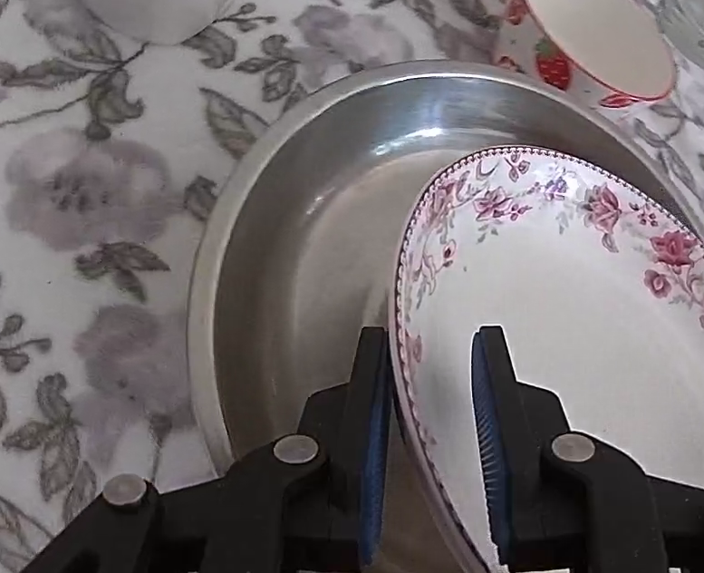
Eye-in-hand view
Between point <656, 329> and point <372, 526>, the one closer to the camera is point <372, 526>.
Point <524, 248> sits 182 mm from the camera.
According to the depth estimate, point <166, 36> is 241 mm from the camera.
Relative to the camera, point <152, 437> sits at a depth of 191 mm.
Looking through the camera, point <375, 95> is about 201 mm away.
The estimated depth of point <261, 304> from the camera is 182 mm.
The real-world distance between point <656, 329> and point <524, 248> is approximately 67 mm.
